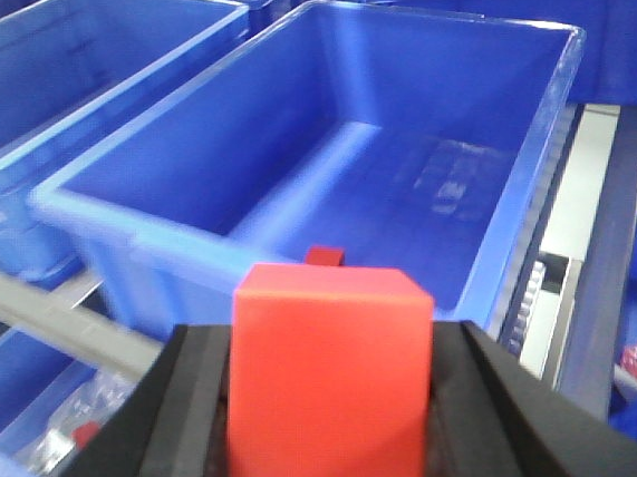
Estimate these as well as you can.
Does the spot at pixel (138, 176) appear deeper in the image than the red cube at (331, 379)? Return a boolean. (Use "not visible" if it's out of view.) True
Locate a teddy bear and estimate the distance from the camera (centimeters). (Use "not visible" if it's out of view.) not visible
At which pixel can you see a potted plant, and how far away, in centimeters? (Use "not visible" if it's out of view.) not visible
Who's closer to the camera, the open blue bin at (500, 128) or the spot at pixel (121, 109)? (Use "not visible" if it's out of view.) The spot at pixel (121, 109)
